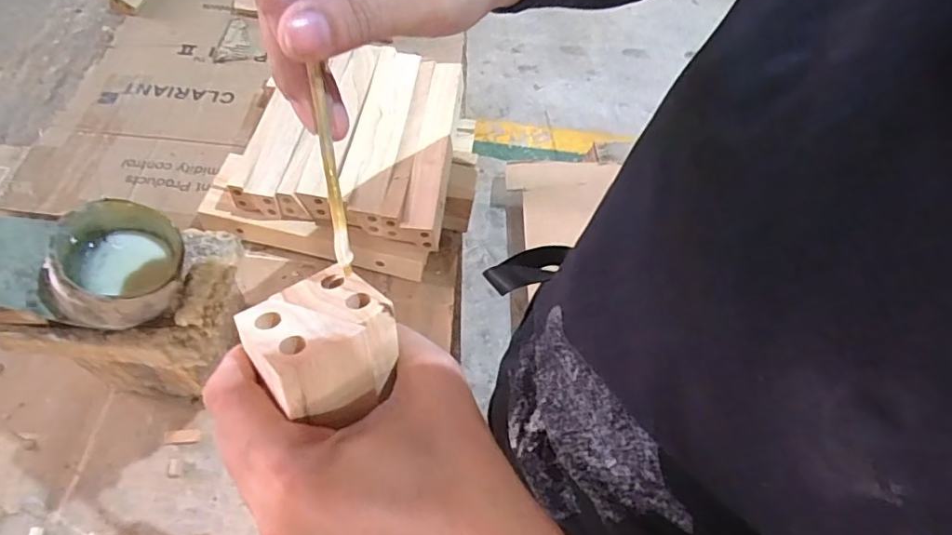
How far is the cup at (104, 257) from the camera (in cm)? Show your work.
Edges: (42, 268), (184, 268)
Actual span ≈ 10.2 cm
Span in pixels = 184 - 42 = 142 px
Focal length ≈ 550 px
Depth = focal length × actual span / span in pixels = 550 × 10.2 / 142 = 39.5 cm
